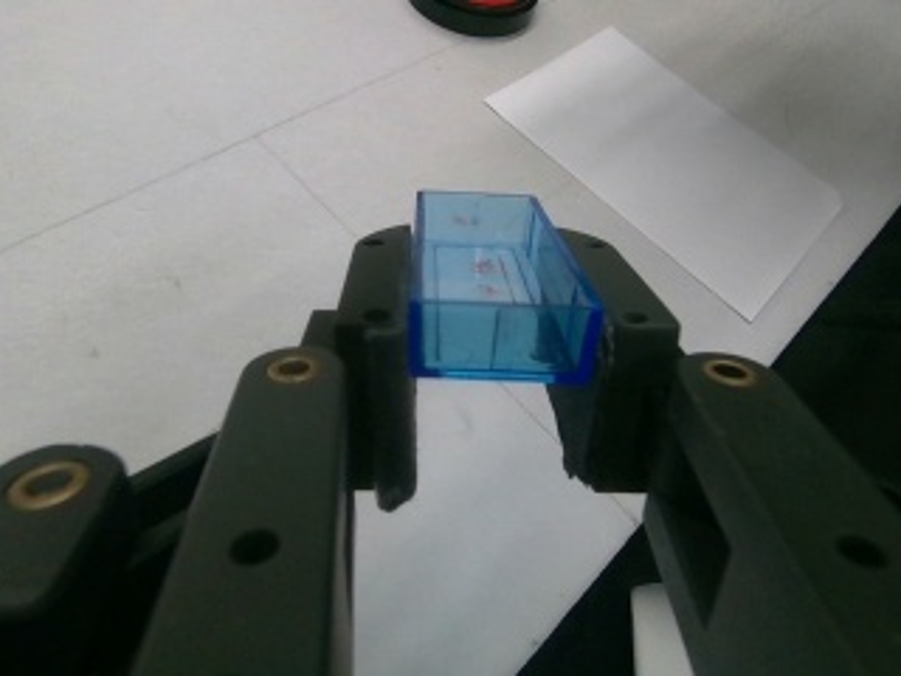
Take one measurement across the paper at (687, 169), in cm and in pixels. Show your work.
Actual span ≈ 14.8 cm
Endpoints: (554, 59), (797, 260)
Span in the image = √((797 − 554)² + (260 − 59)²) = 315 px
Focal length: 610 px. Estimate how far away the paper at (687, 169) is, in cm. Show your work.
Distance from the camera = focal length × actual span ÷ span in the image = 610 × 14.8 ÷ 315 = 28.7 cm
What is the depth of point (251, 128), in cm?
24.2
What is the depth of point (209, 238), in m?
0.213
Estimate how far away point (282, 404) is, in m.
0.073
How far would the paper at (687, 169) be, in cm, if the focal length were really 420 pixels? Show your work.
Distance from the camera = focal length × actual span ÷ span in the image = 420 × 14.8 ÷ 315 = 19.7 cm
